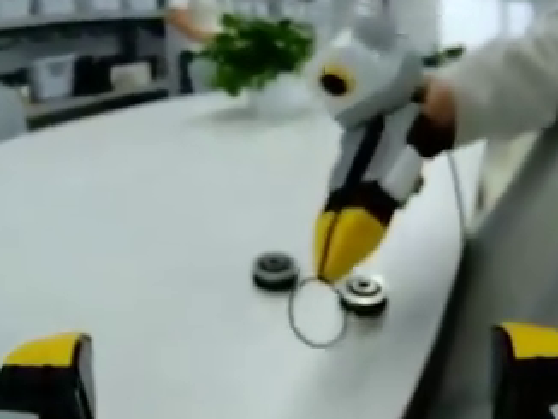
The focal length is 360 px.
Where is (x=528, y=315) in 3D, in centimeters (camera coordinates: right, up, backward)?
(18.3, -8.5, -21.8)

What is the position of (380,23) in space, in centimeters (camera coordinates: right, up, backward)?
(7.0, 12.6, -21.8)

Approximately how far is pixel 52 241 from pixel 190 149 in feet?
1.332

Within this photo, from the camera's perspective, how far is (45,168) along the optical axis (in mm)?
642

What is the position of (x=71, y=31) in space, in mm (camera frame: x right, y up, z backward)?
(-1638, 1333, -2249)

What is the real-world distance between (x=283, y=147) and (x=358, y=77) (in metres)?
0.508

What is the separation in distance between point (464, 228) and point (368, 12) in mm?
304

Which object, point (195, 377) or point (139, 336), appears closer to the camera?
point (195, 377)

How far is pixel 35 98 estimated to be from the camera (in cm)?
199.1

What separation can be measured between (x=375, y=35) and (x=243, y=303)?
241 millimetres

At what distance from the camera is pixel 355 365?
0.808 ft

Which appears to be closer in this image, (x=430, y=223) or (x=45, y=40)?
(x=430, y=223)

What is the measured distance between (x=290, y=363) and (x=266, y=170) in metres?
0.413

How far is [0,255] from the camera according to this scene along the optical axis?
1.152ft

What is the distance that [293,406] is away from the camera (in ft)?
0.710

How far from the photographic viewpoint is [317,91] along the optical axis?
10.25 inches

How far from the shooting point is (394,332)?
0.274m

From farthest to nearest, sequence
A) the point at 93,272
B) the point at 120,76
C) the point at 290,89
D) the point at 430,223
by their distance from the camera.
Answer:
the point at 120,76
the point at 290,89
the point at 430,223
the point at 93,272

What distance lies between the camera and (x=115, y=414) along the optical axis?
0.199 metres

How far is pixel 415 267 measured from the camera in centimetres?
35.2

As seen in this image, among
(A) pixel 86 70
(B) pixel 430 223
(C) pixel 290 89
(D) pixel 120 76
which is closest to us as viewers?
(B) pixel 430 223

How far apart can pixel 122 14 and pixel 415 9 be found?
13.812 feet

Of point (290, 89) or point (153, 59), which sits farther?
point (153, 59)
